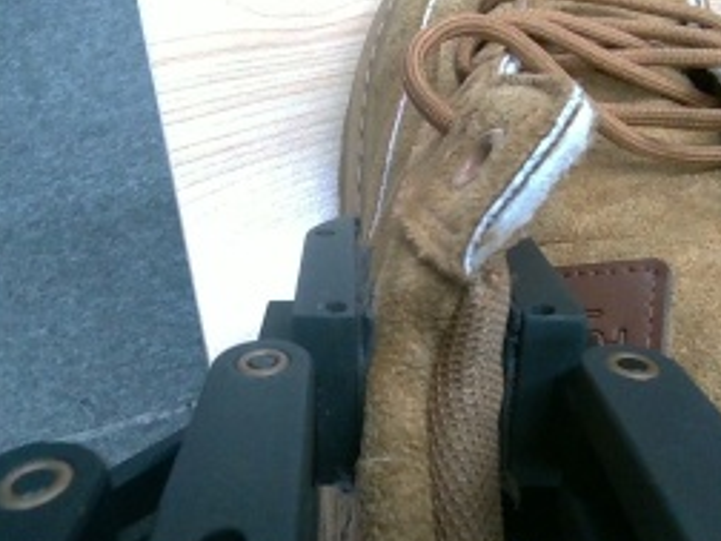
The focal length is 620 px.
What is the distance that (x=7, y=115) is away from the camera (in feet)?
2.843

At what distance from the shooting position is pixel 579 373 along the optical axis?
0.251 feet

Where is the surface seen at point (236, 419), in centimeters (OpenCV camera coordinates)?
(-1.3, 1.6, 6.7)

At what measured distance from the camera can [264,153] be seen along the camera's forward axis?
0.736ft

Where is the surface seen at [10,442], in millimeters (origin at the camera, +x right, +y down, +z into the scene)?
(-430, 211, 760)

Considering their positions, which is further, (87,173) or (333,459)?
(87,173)

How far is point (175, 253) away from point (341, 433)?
0.794 metres

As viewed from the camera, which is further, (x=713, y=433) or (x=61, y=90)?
(x=61, y=90)

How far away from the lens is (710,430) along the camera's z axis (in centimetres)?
6.4

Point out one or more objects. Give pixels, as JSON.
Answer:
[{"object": "loose brown laces", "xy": [628, 72]}]

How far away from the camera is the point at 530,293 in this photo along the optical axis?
0.280 feet

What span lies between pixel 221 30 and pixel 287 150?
5.5 centimetres

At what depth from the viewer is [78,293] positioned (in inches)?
32.05

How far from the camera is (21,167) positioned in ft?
2.786

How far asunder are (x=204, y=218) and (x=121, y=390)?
2.120ft

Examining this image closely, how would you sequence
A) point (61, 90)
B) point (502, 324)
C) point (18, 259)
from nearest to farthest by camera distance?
point (502, 324), point (18, 259), point (61, 90)

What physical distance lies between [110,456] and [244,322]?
0.657 m

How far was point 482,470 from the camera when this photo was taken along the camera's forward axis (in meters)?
0.080
